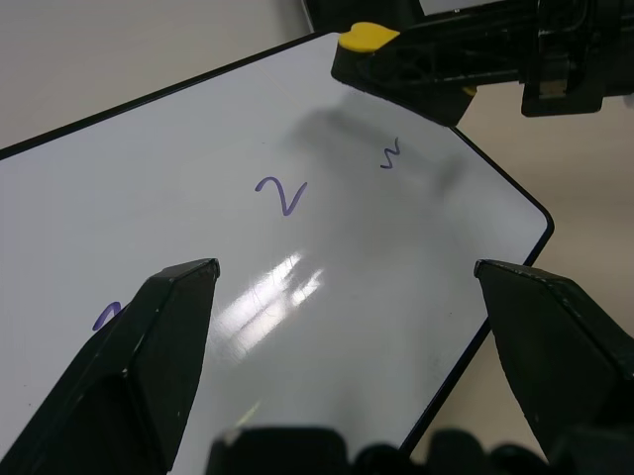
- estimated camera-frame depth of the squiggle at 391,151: 251 millimetres
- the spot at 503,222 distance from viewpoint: 248 millimetres
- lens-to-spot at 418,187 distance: 244 millimetres
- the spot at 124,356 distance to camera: 60 millimetres
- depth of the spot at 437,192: 247 millimetres
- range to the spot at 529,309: 81 millimetres
